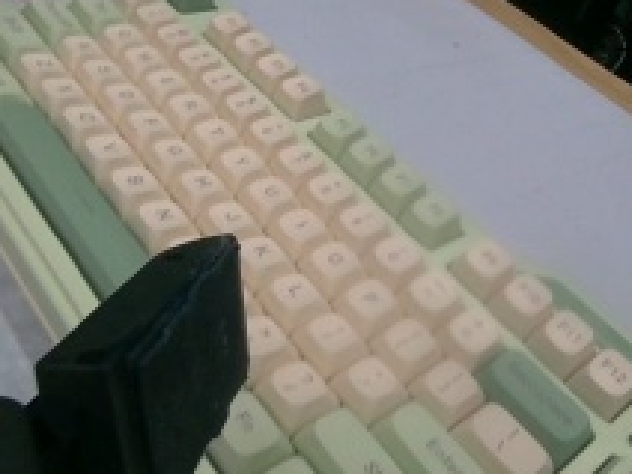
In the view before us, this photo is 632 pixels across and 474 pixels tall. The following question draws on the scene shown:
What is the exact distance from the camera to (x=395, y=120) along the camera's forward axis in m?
0.355

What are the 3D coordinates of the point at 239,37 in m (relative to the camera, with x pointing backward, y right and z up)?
(-0.303, -0.032, 0.090)

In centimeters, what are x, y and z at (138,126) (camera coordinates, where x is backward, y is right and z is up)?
(-25.1, -6.3, 4.0)

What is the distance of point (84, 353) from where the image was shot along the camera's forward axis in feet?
0.229

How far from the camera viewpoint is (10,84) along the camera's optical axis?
0.258m

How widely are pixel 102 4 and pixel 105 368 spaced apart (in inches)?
11.02

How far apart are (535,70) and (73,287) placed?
35.7 centimetres

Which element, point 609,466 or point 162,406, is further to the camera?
point 609,466

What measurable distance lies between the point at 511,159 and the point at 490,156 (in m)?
0.013

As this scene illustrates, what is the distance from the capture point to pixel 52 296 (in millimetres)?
202

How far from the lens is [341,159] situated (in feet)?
0.851

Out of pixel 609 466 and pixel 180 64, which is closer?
pixel 609 466

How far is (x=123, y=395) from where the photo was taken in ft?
0.225

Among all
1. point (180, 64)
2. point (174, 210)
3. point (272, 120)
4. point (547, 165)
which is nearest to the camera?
point (174, 210)

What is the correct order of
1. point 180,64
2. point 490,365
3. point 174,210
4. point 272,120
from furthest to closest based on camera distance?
point 180,64, point 272,120, point 174,210, point 490,365

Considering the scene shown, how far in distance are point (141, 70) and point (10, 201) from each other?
0.276 ft

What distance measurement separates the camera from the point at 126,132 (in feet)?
0.833

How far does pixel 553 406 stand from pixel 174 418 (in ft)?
0.455

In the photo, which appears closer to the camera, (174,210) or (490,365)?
(490,365)

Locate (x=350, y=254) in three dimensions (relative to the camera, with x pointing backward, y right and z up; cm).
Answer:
(-21.9, 1.2, -0.6)

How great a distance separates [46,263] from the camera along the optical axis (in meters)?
0.209

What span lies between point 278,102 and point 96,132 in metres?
0.073

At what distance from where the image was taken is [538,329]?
0.204 m
